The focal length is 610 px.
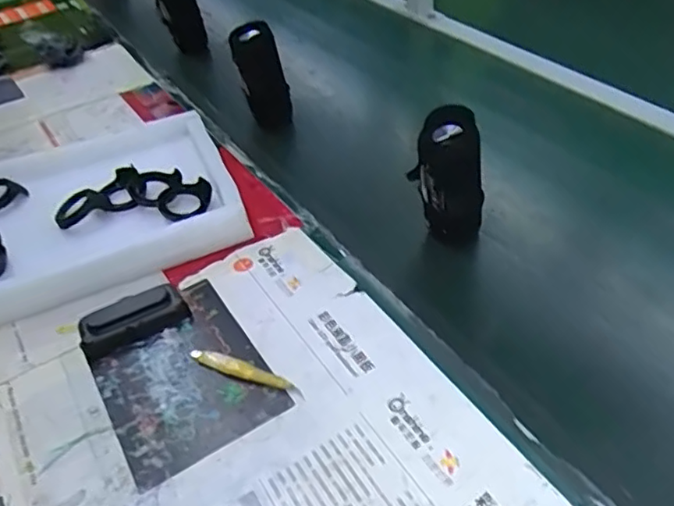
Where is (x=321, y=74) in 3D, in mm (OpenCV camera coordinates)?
(-28, -322, 1113)

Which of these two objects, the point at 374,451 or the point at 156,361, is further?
the point at 156,361

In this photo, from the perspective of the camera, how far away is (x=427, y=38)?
4.241ft

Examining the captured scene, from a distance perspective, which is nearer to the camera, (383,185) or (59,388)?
(59,388)

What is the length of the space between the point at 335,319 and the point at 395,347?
74 millimetres

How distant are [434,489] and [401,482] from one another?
2.7 centimetres

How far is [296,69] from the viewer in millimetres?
1020

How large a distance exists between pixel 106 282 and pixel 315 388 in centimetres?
30.2

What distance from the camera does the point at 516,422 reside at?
20.45 inches

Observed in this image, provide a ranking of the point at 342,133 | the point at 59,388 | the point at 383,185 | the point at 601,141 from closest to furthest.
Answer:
the point at 59,388
the point at 601,141
the point at 383,185
the point at 342,133

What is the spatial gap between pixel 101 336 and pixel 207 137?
1.351 ft

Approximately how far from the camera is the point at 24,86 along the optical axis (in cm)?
130.0

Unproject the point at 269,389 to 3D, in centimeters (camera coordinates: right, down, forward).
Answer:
(-6.3, 12.9, 58.8)

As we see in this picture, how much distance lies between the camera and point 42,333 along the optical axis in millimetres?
684

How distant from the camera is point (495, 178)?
81.8 cm

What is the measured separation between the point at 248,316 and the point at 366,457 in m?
0.214

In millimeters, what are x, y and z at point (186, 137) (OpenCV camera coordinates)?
(-223, -172, 932)

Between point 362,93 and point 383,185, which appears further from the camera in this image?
point 362,93

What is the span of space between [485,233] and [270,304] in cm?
26.8

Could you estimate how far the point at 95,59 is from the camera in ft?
4.318

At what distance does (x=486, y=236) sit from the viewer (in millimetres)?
722

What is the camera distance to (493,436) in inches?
20.15

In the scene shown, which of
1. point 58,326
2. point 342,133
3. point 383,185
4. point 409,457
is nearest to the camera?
point 409,457
